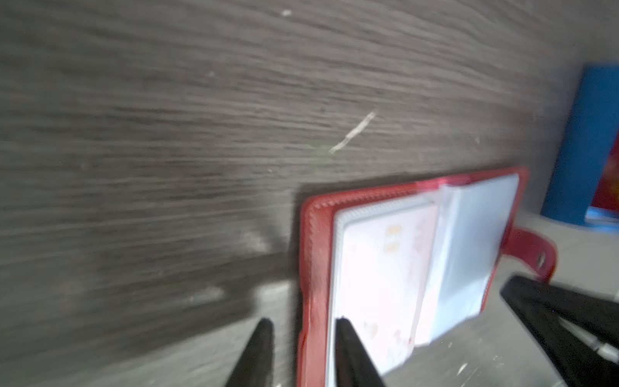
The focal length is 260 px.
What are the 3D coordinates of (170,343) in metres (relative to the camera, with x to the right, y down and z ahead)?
(-0.048, 0.048, 0.086)

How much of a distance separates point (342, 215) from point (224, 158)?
4.8cm

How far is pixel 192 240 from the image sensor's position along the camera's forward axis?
8.0cm

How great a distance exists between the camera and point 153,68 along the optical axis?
62 millimetres

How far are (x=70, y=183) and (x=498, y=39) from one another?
0.561 ft

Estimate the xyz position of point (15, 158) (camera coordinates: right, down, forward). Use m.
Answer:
(-0.066, -0.007, 0.054)

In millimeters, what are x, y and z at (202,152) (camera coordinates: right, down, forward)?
(-31, -11, 73)

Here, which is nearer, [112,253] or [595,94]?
[112,253]

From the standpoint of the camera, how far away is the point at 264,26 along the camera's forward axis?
7.2cm

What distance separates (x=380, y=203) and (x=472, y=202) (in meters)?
0.07

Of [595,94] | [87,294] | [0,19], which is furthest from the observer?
[595,94]

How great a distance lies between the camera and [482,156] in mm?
145

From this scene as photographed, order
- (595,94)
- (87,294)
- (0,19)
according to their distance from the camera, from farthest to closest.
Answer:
(595,94), (87,294), (0,19)

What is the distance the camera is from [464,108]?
0.409ft

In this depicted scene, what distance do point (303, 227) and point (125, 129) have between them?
6.3 centimetres

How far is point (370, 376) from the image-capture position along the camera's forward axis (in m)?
0.07

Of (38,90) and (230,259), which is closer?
(38,90)

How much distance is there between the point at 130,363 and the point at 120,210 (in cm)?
5.0

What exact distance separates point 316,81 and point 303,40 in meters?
0.01

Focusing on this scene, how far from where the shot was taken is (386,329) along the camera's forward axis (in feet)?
0.44

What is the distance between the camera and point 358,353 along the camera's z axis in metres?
0.07

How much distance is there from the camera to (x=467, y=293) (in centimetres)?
17.2

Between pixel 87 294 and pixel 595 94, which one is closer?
pixel 87 294
